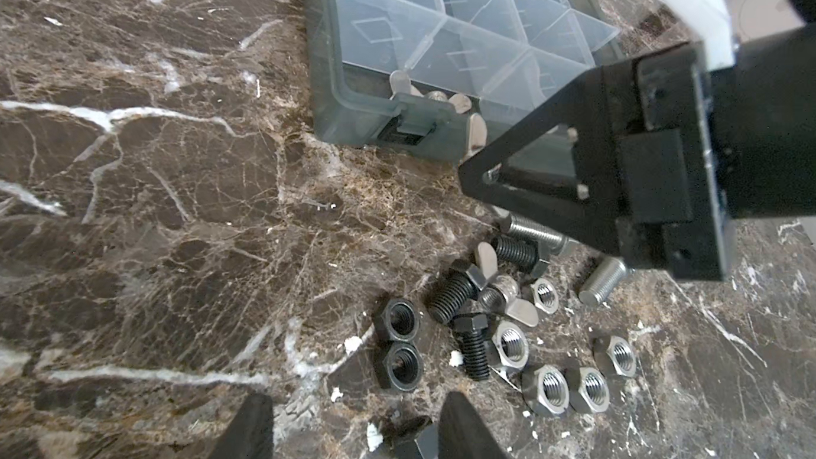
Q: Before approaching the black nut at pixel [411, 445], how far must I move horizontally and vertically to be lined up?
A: right by 0.025 metres; down by 0.082 metres
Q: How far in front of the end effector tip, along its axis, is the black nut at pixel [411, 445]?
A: about 0.045 metres
